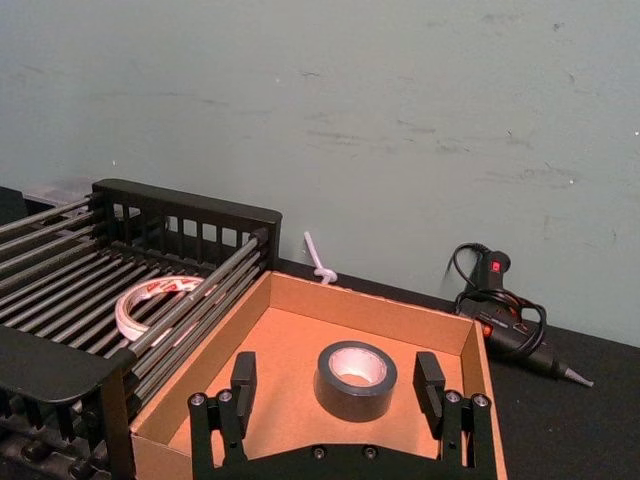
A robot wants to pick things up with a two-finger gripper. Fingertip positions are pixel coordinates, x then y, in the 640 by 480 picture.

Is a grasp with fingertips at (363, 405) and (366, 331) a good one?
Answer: No

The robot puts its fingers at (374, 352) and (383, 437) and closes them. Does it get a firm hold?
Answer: Yes

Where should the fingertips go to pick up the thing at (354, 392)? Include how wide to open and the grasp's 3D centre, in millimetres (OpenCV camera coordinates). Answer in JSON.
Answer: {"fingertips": [[303, 374], [407, 398]], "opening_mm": 80, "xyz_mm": [24, 107, 298]}

